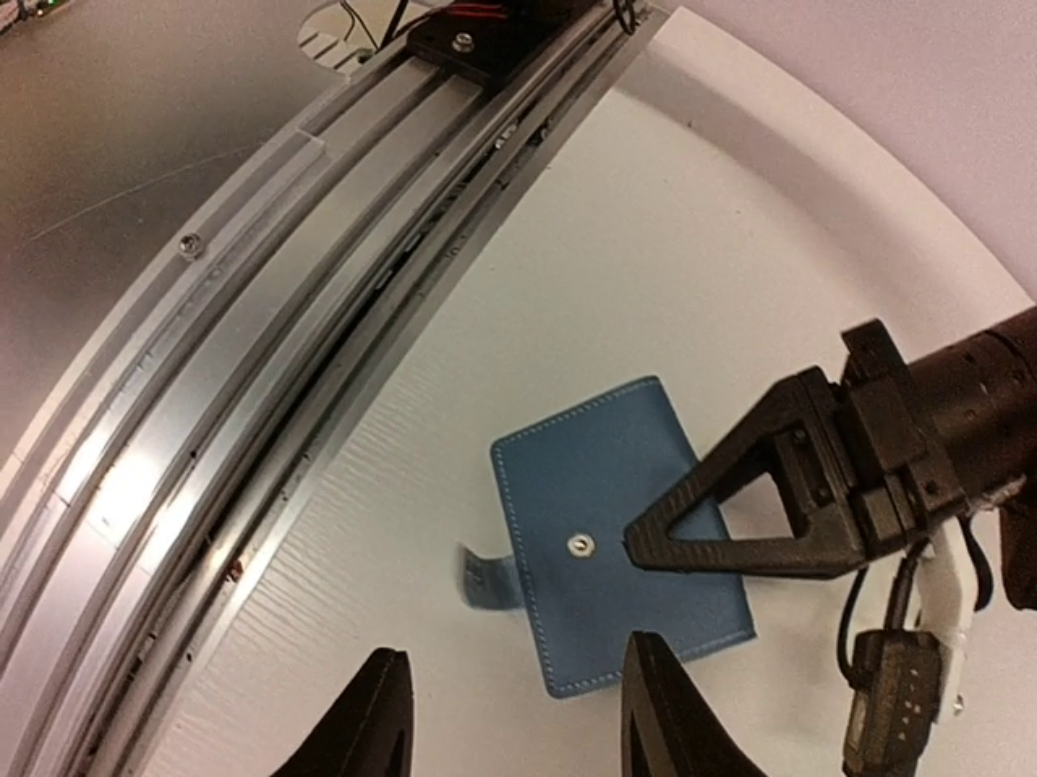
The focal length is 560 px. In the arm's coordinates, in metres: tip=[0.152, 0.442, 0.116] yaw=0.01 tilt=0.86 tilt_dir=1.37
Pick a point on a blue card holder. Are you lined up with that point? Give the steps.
Blue card holder: pixel (577, 473)
Spot straight below the gripper: (430, 633)
Offset right in the picture: about 0.052 m
Offset up in the picture: about 0.059 m
Picture right, in the arm's axes = (cos(yaw), sin(yaw)) = (cos(0.01), sin(0.01)) = (1.000, 0.010)
Picture up, in the arm's axes = (-sin(yaw), cos(yaw)) = (-0.010, 1.000)
Move = offset right * picture right + offset up * picture up = 0.052 * (1.000, 0.010) + 0.059 * (-0.010, 1.000) = (0.051, 0.060) m
Target = tip + move = (0.152, 0.442) + (0.051, 0.060) = (0.203, 0.502) m
Length of the move = sqrt(0.051^2 + 0.060^2) = 0.079 m
Lined up (within 0.02 m)? 0.079 >= 0.02, so no
